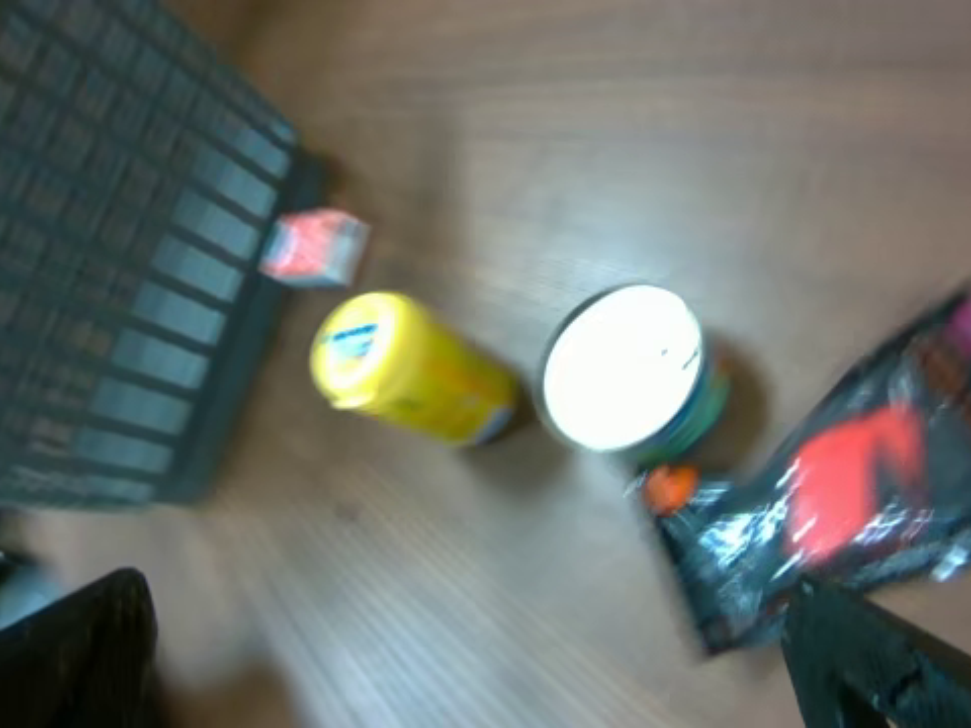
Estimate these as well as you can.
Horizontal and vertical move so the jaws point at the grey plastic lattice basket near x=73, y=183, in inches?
9.9 in left, 0.1 in up
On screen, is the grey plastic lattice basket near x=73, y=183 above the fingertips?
yes
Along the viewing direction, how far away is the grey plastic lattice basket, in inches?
16.2 in
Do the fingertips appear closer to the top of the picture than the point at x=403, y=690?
yes
